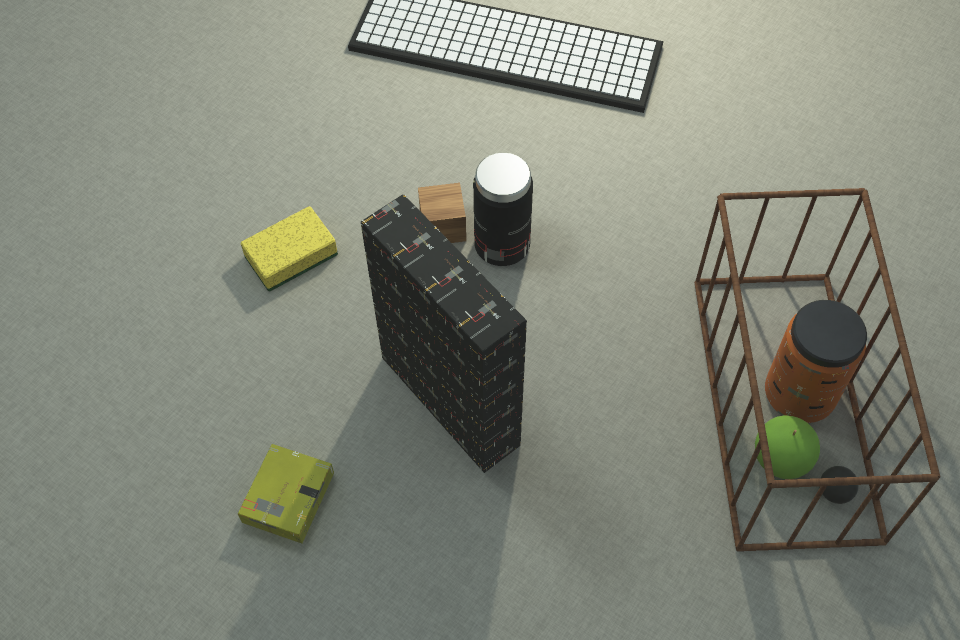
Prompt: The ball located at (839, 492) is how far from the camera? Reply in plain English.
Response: About 4.4 feet.

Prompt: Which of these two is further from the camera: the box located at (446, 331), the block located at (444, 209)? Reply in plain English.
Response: The block, it's more distant.

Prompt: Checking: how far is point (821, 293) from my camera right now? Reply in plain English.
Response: It's about 5.0 feet away.

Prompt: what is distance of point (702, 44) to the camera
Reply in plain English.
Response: 5.7 feet, roughly.

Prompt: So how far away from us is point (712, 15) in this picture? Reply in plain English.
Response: Close to 5.8 feet.

